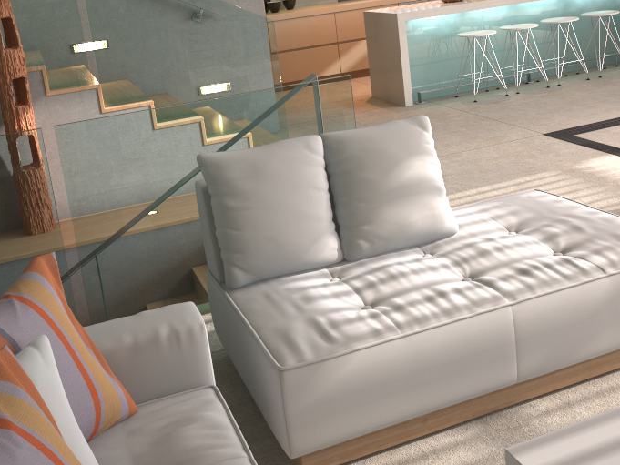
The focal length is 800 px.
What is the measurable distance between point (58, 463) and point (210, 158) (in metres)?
1.58

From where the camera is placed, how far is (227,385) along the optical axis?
3157mm

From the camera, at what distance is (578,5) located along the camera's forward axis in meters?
8.18

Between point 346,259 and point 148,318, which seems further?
point 346,259

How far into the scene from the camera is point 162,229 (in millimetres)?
3590

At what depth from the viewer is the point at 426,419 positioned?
2.66 m

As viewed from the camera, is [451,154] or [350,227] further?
[451,154]

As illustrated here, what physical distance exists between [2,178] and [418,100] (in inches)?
202

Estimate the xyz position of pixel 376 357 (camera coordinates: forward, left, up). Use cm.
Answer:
(248, -20, -37)

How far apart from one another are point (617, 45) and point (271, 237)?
22.5 ft

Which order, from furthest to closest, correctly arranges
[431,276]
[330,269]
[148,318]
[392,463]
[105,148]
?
[105,148] > [330,269] > [431,276] > [392,463] > [148,318]

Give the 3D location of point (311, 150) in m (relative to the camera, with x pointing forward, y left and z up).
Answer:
(3.04, -0.01, 0.31)

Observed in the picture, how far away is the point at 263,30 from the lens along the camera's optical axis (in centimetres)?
563

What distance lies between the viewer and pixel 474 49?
7412mm

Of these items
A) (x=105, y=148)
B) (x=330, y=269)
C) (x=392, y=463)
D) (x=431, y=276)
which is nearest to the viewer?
(x=392, y=463)

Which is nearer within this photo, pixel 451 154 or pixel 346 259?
pixel 346 259

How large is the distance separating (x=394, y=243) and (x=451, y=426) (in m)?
0.72

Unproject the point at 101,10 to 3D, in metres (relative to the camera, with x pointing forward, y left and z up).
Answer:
(5.22, 1.39, 1.47)

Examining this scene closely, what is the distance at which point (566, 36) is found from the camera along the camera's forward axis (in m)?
8.23

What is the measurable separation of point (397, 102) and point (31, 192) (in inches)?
197

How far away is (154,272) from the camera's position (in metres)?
3.63

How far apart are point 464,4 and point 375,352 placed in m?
5.82

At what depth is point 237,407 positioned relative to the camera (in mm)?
3004
